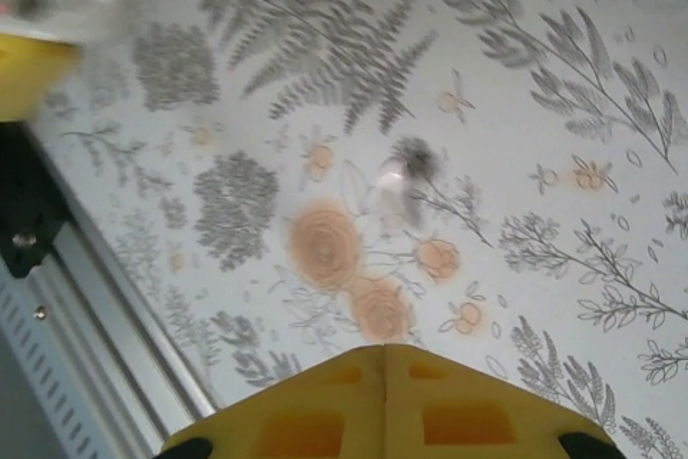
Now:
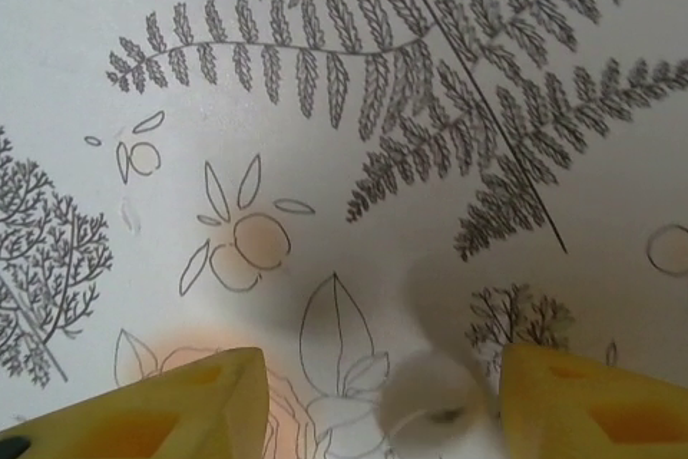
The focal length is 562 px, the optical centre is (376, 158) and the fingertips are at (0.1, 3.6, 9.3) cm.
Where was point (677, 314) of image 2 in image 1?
[458, 126]
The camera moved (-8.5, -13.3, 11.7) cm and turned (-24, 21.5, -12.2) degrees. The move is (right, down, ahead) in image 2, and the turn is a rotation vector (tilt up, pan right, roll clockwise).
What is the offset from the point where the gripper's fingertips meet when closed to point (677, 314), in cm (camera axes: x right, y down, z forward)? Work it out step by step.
Same point in image 1: (458, 126)
Lens distortion: small
With the camera's turn undone = (458, 126) rotated by (24, -21.5, 12.2) degrees = (273, -138)
Shift in y = -138 − 314 = -452 px
Pixels from centre = -138 − 158 = -296 px
Depth = (focal length × move down − pixels from centre × move ahead) ÷ shift = (562 × (-13.3) − (-296) × 11.7) ÷ (-452) = (-7474.6 − (-3463.2)) ÷ (-452) = -4011.4 ÷ (-452) = 8.9 cm
Right of the camera = (x − centre x) × depth ÷ focal length = (677 − 376) × 8.9 ÷ 562 = 4.8 cm
Down from the camera = (y − centre y) × depth ÷ focal length = (314 − 158) × 8.9 ÷ 562 = 2.5 cm
From the fingertips = (right, down, depth) − fingertips = (4.8, 2.5, 8.9) − (0.1, 3.6, 9.3) = (4.7, -1.1, -0.4) cm
Between the fingers? maybe
